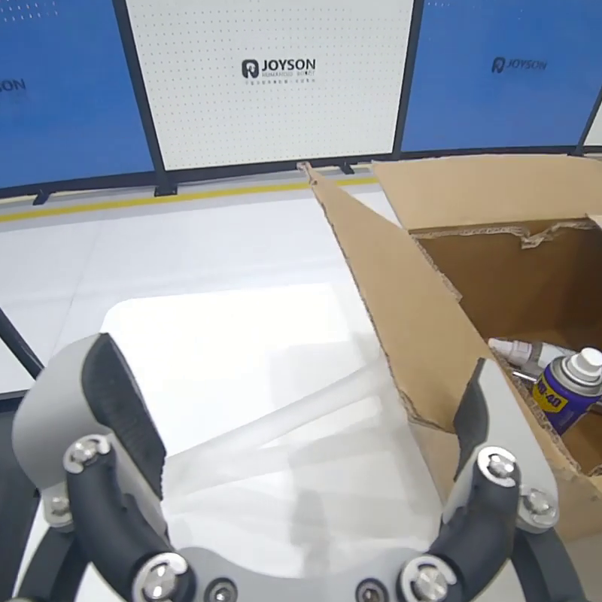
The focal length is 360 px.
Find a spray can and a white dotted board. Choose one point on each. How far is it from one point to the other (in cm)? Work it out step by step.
Spray can: pixel (571, 383), depth: about 27.6 cm
White dotted board: pixel (200, 19), depth: about 168.5 cm
Difference in the image plane: about 177.4 cm
Depth difference = 168.5 - 27.6 = 140.9 cm
Total distance = sqrt(difference in the image plane^2 + depth difference^2) = sqrt(177.4^2 + 140.9^2) = 226.5 cm
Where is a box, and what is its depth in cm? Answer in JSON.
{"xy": [531, 247], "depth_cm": 35.2}
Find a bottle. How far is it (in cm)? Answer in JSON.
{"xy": [531, 355], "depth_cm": 39.1}
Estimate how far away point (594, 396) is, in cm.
26.7
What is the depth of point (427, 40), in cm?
192.4
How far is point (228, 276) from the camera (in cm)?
165.9
